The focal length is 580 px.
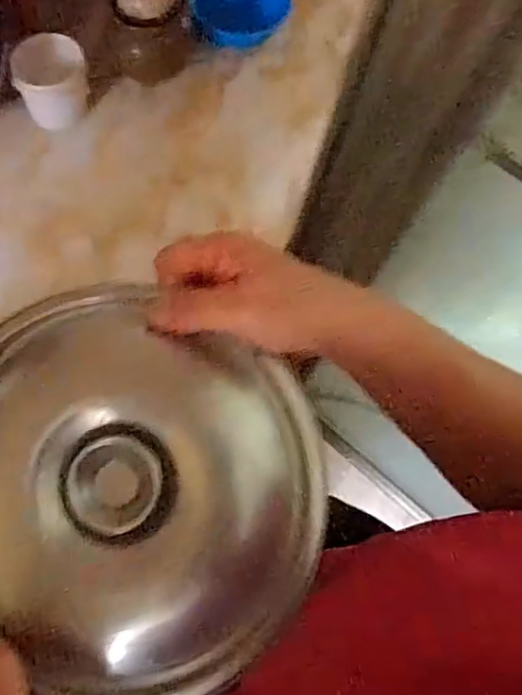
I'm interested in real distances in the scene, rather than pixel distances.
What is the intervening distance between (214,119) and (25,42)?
1.932 feet

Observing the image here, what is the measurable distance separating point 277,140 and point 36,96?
2.465ft

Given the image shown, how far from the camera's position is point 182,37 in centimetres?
170.0

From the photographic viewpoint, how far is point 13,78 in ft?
5.058

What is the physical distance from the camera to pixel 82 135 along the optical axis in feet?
5.437

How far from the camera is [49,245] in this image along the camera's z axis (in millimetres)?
1670

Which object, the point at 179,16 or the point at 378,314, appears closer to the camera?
the point at 378,314

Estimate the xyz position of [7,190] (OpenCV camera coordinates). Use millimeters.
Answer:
(-759, -470, 1635)

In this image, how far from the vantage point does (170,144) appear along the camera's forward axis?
1.716m

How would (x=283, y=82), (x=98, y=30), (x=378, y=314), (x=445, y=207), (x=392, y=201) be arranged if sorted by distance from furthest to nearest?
(x=283, y=82) > (x=98, y=30) > (x=445, y=207) > (x=392, y=201) > (x=378, y=314)

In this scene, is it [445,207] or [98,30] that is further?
[98,30]

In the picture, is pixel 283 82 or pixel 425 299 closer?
pixel 425 299

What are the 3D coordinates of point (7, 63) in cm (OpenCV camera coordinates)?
(-71.5, -80.3, 152.2)

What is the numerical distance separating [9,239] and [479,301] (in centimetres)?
131.4

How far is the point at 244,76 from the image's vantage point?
1.811 metres

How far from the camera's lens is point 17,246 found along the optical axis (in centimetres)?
165.8

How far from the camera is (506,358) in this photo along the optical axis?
3.287ft

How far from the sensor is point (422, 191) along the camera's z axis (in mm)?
686

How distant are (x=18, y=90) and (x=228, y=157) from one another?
2.125 ft

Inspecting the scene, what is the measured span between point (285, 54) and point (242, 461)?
187.4 cm

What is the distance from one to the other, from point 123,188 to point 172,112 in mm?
288

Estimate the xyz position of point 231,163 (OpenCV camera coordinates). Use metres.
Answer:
(-0.093, -0.575, 1.768)

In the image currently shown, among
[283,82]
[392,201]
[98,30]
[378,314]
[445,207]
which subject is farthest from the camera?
[283,82]
